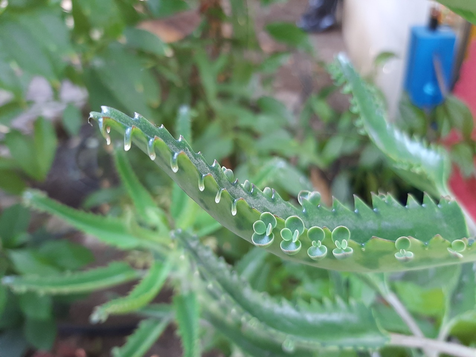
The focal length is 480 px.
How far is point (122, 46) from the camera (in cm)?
45.9
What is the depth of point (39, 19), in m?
0.384
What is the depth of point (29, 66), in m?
0.373
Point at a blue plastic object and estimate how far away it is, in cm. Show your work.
Position in the image: (426, 63)
Opposite edges: (421, 107), (436, 29)
Apparent span = sqrt((436 - 421)**2 + (107 - 29)**2) = 79 px
Actual span ~ 12.0 cm
Depth = focal length * actual span / apparent span = 480 * 12.0 / 79 = 72.9 cm
